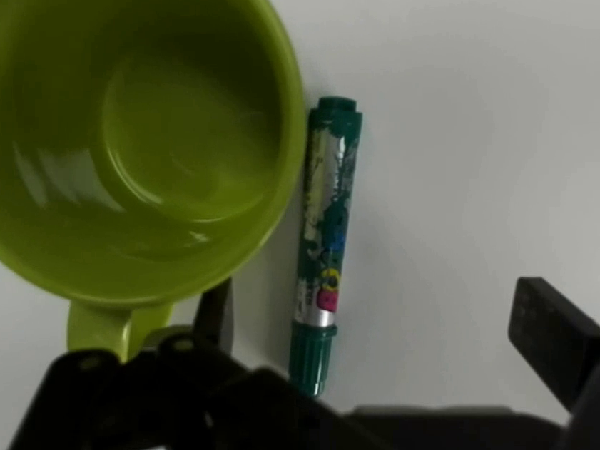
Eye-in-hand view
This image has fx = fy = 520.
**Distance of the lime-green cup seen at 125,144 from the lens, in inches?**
7.9 in

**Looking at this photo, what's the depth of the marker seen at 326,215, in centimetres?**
19.6 cm

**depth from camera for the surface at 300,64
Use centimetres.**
20.4 cm

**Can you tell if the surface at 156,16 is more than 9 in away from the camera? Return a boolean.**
false

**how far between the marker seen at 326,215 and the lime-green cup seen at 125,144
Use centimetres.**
8.3 cm

